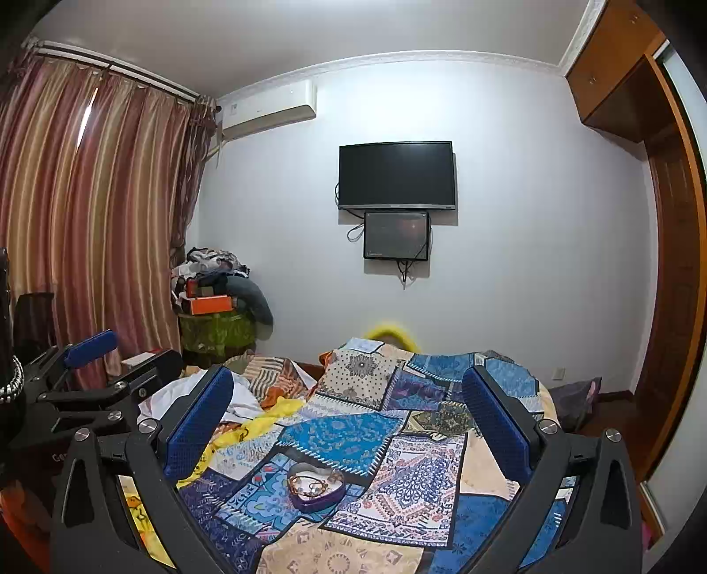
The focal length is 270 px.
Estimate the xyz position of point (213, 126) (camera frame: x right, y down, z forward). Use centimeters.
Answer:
(-122.7, -155.3, 199.4)

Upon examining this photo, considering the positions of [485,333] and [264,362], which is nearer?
[264,362]

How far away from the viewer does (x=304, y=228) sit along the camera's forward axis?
1.875 meters

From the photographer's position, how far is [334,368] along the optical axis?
919mm

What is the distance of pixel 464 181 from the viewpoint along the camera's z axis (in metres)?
1.494

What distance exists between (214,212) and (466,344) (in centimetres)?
224.1

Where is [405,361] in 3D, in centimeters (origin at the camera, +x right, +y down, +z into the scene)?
(22.4, 25.7, 96.7)

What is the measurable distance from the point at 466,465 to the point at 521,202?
5.237 feet

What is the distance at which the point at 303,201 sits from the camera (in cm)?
185.5

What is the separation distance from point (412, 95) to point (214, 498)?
87.29 inches

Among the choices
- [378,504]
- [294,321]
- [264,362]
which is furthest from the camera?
[294,321]

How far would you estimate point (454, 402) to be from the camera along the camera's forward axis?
2.261 ft

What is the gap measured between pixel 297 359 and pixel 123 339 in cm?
132.9

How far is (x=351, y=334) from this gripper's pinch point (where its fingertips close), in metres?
1.747

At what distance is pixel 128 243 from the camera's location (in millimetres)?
1466

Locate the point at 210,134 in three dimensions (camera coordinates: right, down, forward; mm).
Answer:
(-1262, -1491, 2036)

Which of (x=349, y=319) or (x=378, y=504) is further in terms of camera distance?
(x=349, y=319)

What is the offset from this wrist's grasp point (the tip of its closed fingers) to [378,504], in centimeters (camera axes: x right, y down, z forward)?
(5.1, 28.7, 19.1)

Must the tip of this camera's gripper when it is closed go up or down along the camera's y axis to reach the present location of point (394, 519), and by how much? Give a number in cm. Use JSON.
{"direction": "down", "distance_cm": 29.0}

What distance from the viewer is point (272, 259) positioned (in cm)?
198.3

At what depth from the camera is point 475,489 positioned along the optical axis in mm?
323

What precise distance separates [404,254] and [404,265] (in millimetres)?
103

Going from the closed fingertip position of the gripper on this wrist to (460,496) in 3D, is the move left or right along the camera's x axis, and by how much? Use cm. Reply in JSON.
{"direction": "right", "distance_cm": 18.3}

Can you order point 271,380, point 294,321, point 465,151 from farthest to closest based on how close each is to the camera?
point 294,321
point 465,151
point 271,380

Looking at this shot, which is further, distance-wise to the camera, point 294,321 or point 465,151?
point 294,321

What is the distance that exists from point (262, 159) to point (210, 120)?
79.5cm

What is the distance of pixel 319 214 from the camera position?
6.002 ft
